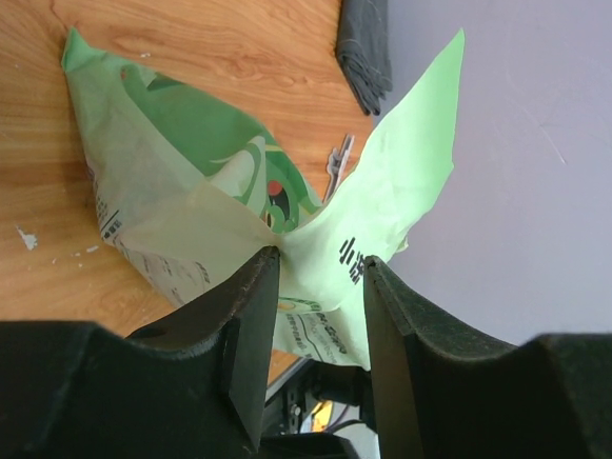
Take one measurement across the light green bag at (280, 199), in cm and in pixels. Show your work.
Actual size ≈ 18.6 cm
Edge pixels: (97, 198), (434, 200)
Apparent size = √((434 - 97)² + (200 - 198)²) = 337 px
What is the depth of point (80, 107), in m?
0.25
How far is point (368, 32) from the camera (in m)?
0.67
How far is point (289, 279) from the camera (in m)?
0.16
